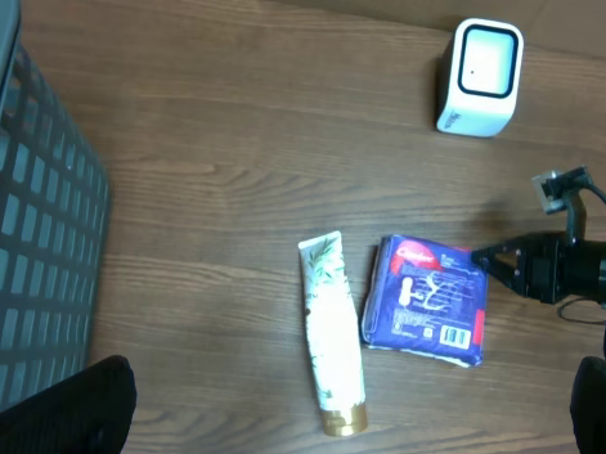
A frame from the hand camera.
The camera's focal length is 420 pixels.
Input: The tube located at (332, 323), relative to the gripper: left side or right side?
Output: It's left for the tube located at (332, 323).
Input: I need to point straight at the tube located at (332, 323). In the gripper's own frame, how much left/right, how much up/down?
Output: Go 1.6 cm left and 20.7 cm down.
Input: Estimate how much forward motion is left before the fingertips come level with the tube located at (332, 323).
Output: Something like 28.3 cm.
